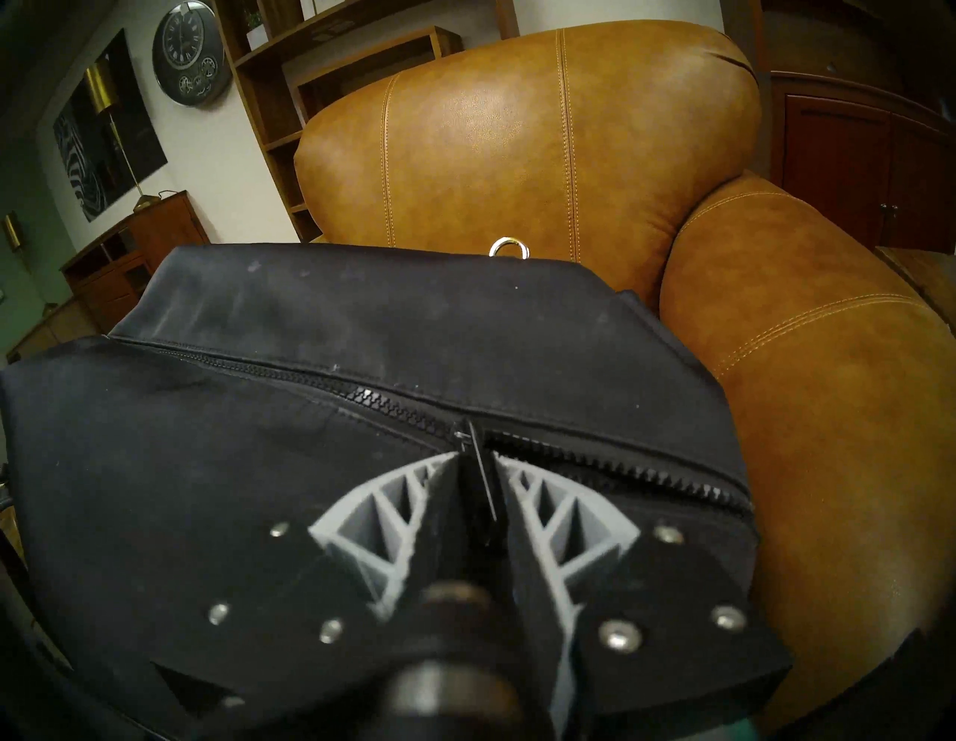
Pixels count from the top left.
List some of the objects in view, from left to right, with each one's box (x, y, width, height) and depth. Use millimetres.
- wooden bookshelf: [212, 0, 305, 242]; 1403 mm
- brown leather armchair: [295, 21, 661, 708]; 445 mm

